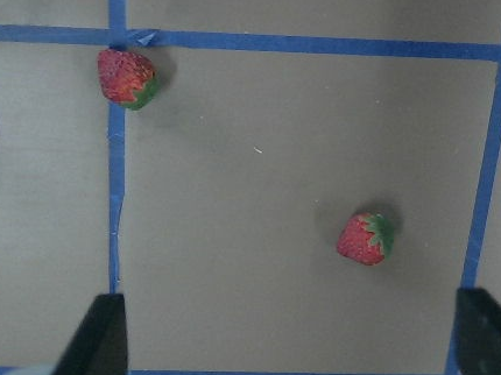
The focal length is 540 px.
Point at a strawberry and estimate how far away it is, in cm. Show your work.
Pixel: (365, 241)
Opposite edges: (345, 228), (392, 247)
Size in the image = √((392 − 345)² + (247 − 228)²) = 51 px
Actual size ≈ 3.0 cm
Distance = focal length × actual size / size in the image = 540 × 3.0 / 51 = 31.8 cm
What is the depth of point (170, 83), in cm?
32.7
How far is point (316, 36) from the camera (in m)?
0.321
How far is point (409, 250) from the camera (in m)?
0.360
